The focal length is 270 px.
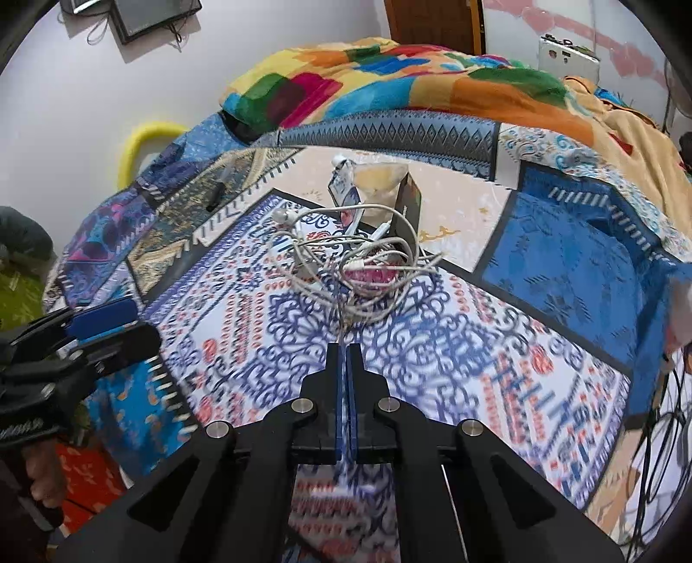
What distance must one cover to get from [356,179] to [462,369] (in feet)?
0.46

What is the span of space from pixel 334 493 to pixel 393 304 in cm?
10.4

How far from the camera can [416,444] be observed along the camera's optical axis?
2.39 inches

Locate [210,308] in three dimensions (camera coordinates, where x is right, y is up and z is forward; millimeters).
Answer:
(-91, -16, 176)

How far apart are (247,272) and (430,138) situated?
25.2 centimetres

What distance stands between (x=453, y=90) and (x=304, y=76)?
36.4cm

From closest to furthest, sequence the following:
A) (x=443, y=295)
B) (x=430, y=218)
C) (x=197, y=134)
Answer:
1. (x=443, y=295)
2. (x=430, y=218)
3. (x=197, y=134)

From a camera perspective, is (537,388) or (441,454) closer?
(441,454)

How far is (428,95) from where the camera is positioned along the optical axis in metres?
0.25

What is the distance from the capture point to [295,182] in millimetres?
236

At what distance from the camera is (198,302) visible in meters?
0.18

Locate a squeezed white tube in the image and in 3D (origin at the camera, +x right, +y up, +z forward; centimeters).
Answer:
(344,186), at (0.5, 7.5, 19.3)

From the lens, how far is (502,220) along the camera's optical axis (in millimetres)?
161

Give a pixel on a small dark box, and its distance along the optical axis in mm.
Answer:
(409,199), 170 mm

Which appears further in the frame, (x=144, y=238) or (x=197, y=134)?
(x=197, y=134)

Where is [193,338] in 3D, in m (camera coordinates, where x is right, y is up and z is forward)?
(-0.101, -0.037, 0.165)

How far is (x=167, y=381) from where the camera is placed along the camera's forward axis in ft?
0.49

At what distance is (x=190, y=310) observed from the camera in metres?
0.18

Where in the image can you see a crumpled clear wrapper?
(379,182)

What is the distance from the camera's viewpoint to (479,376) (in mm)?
113
